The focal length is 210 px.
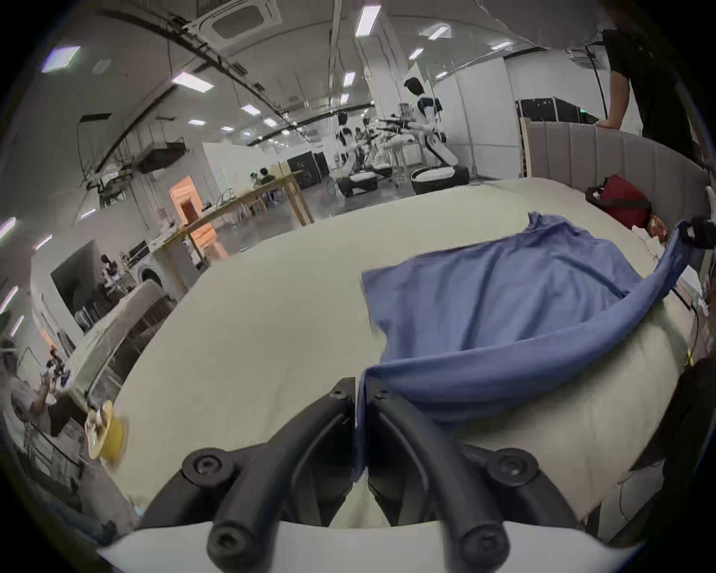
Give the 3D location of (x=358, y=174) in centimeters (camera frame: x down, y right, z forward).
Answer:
(-198.7, 0.4, 338.4)

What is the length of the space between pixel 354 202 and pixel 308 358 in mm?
3292

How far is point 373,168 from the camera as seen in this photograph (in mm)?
4174

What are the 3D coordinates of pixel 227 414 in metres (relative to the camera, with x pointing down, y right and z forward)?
(0.212, -0.218, 0.267)

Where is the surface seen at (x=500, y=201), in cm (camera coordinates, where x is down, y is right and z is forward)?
(-34.0, 56.3, 67.5)

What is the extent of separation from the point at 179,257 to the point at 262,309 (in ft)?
7.917

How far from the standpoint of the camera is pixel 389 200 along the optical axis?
2811mm

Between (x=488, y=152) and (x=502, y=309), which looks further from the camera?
(x=488, y=152)

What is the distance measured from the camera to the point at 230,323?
493 millimetres

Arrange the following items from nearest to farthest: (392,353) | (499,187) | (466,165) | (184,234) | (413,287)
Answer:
(392,353) < (413,287) < (499,187) < (184,234) < (466,165)

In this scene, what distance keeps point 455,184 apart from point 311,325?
2467mm

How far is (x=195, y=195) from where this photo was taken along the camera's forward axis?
17.029ft

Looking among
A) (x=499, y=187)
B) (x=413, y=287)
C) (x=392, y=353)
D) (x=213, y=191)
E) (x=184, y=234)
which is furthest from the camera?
(x=213, y=191)

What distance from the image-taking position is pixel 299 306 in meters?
0.464

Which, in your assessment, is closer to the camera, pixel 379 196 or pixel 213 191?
pixel 379 196

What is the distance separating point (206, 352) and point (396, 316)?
46.3 centimetres

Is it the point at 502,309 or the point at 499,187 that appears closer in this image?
the point at 502,309

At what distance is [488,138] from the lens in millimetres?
2115

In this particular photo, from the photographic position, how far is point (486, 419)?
150mm

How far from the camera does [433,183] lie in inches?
84.62

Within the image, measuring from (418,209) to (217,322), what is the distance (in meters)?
0.815

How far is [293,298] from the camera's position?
19.74 inches

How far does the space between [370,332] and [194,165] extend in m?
7.724
